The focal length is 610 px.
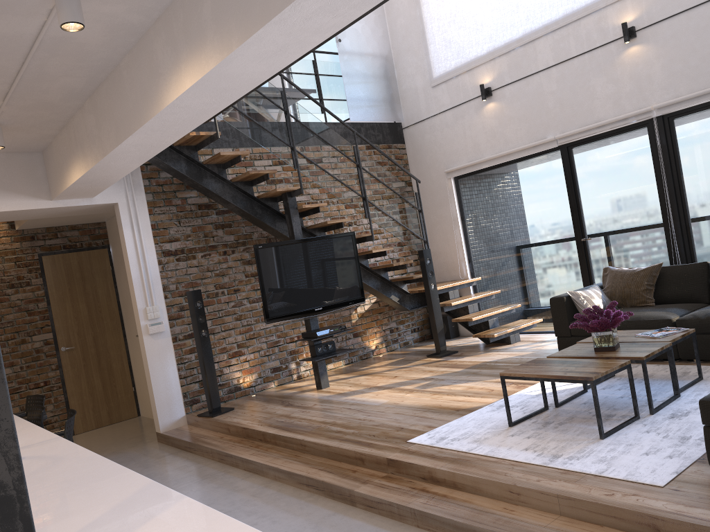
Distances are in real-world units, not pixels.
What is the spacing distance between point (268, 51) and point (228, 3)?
10.3 inches

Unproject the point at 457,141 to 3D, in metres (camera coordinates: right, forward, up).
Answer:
(1.28, 7.62, 1.66)

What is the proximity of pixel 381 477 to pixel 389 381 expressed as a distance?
2307 mm

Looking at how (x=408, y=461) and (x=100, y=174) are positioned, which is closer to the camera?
(x=408, y=461)

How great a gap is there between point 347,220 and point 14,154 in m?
3.13

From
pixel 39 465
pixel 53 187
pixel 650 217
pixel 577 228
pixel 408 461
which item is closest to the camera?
pixel 39 465

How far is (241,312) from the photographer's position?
6585mm

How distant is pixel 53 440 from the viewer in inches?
97.4

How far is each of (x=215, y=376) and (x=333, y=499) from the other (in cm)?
252

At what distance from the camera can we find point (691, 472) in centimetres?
277

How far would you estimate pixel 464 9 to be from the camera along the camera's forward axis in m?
7.23

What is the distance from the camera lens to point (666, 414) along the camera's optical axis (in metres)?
3.58

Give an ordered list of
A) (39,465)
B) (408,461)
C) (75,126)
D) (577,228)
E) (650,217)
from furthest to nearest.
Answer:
(577,228)
(650,217)
(75,126)
(408,461)
(39,465)

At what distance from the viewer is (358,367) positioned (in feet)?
23.2

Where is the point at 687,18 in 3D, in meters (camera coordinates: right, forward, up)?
(2.93, 5.42, 2.27)

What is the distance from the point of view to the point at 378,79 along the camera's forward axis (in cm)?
805

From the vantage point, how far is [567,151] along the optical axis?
656 centimetres

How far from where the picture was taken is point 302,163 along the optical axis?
19.9 ft

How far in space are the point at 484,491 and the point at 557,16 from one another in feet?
16.9

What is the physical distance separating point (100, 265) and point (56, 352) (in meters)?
1.13

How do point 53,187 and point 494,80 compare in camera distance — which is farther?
point 494,80

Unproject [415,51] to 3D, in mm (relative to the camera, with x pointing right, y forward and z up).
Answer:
(783, 7931, 2890)

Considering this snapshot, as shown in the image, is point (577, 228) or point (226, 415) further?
point (577, 228)
